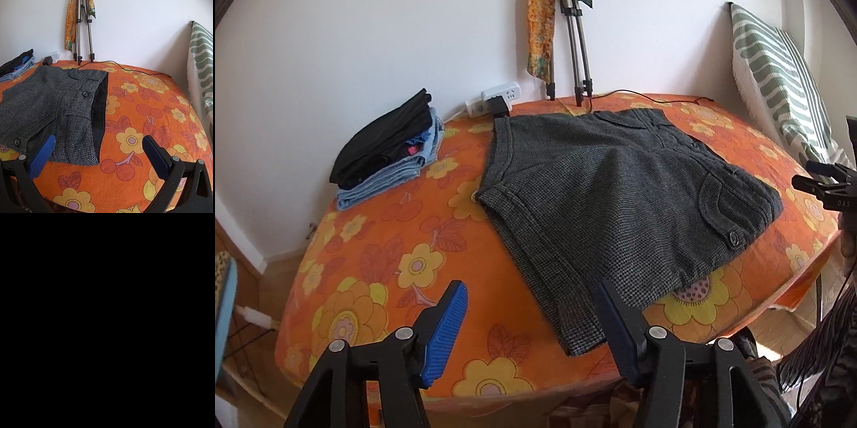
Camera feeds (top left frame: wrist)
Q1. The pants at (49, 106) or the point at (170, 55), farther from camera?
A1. point at (170, 55)

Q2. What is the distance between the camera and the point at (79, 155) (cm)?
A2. 15.1

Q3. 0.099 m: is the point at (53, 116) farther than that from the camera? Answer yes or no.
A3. Yes

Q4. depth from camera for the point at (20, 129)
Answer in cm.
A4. 18.6

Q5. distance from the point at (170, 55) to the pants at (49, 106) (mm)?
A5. 643

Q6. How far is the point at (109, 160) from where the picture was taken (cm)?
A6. 18.1

